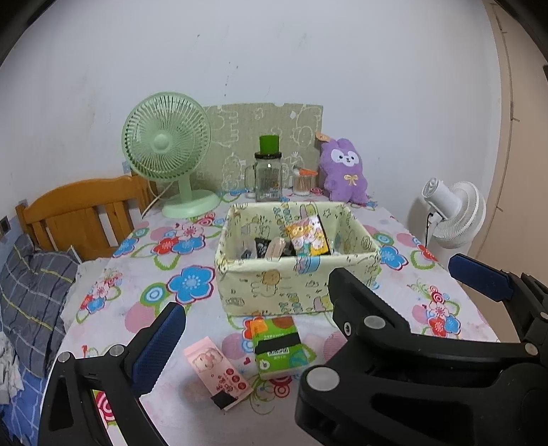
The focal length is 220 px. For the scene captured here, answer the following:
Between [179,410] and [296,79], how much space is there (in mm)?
792

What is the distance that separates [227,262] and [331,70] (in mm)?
675

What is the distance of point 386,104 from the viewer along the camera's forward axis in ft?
2.051

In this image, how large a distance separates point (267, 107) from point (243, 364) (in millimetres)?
660

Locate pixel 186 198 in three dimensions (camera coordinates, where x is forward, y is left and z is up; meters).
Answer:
(0.587, 0.247, 0.072)

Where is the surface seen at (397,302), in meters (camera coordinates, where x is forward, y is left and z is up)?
(0.285, -0.193, -0.120)

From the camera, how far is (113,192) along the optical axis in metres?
0.627

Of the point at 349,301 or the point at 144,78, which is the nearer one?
the point at 349,301

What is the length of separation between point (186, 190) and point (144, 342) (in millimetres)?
564

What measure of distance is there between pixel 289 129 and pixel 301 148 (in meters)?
0.075

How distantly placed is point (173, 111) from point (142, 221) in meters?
0.315

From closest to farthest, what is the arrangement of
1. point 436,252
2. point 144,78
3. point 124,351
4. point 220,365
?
1. point 124,351
2. point 220,365
3. point 144,78
4. point 436,252

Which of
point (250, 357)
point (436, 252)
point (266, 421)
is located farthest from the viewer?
point (436, 252)

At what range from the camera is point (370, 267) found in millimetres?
242

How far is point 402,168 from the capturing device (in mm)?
744

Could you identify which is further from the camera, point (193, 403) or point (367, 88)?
point (367, 88)

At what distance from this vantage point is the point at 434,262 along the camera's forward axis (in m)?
0.368

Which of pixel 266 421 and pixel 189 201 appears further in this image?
pixel 189 201

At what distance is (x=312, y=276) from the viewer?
0.241 meters

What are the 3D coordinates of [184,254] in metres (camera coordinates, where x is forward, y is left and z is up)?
(0.405, 0.177, -0.059)

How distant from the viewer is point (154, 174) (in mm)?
458

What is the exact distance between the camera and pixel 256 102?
603 millimetres

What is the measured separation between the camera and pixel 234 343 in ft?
0.782
